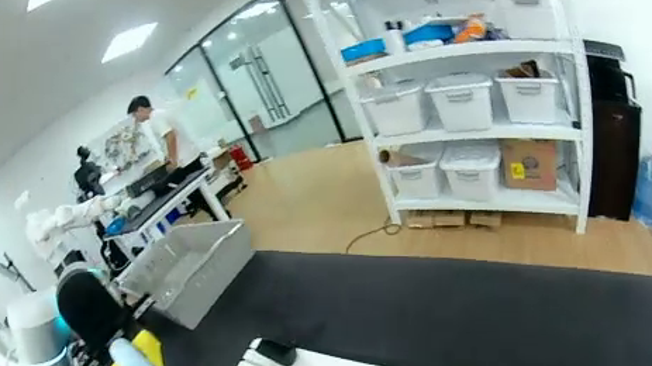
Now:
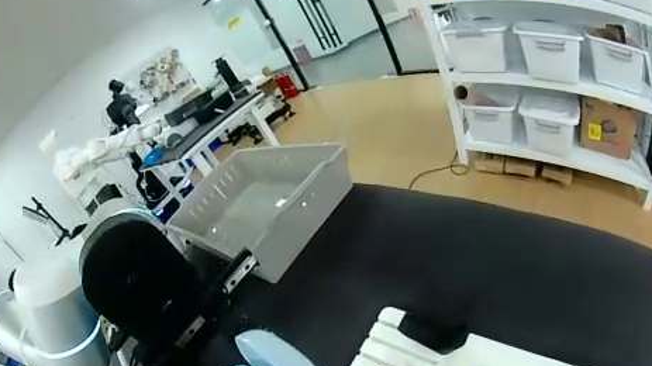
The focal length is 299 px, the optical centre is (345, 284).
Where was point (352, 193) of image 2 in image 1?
[254, 258]
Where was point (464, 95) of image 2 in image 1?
[387, 158]
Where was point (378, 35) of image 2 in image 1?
[323, 105]
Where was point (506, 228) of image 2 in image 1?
[356, 271]
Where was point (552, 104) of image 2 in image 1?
[472, 153]
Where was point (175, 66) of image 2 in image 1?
[137, 136]
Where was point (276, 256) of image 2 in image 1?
[191, 309]
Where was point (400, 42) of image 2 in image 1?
[343, 111]
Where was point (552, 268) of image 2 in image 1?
[388, 295]
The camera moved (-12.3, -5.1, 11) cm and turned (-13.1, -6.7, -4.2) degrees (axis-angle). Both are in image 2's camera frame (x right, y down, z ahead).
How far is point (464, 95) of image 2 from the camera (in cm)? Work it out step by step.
Same point in image 1: (387, 158)
Lens distortion: too large to triangulate
Depth ≈ 114.7 cm
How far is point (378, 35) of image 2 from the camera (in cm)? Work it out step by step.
Same point in image 1: (323, 105)
Lens distortion: too large to triangulate
Depth ≈ 255.0 cm
